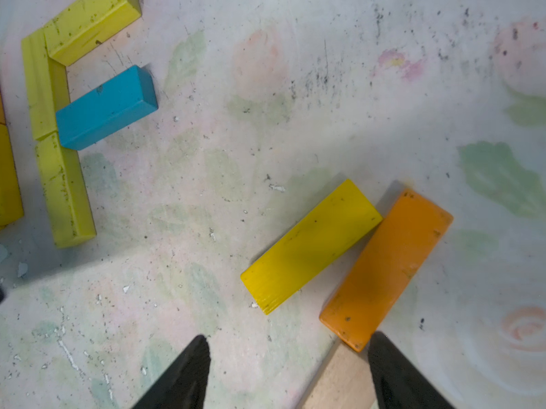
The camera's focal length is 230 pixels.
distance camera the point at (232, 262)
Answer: 17 centimetres.
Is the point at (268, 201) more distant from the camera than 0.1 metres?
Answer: Yes.
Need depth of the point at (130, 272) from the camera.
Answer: 20 centimetres.
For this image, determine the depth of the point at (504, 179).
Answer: 12 centimetres.
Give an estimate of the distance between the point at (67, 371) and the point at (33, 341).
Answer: 5 centimetres.
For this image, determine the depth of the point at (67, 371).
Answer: 21 centimetres.
